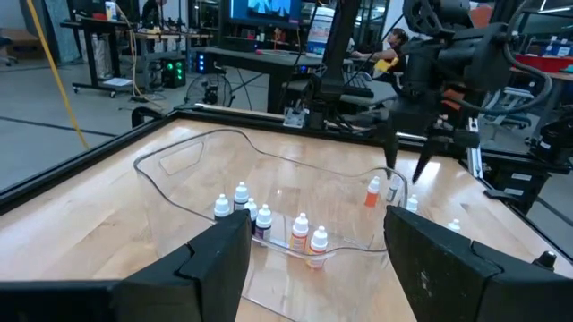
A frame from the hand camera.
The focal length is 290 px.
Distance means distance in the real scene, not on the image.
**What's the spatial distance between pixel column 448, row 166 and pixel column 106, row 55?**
Approximately 4170 millimetres.

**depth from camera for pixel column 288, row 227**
Approximately 396 millimetres.

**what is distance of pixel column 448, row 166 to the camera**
Approximately 668 millimetres.

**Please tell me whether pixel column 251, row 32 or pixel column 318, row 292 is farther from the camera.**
Pixel column 251, row 32.

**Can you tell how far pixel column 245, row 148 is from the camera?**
Approximately 626 millimetres.

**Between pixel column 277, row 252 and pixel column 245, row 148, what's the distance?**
Approximately 324 millimetres.

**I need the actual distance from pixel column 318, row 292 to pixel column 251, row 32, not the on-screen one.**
Approximately 1171 millimetres.

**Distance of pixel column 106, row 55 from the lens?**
Approximately 3584 millimetres.

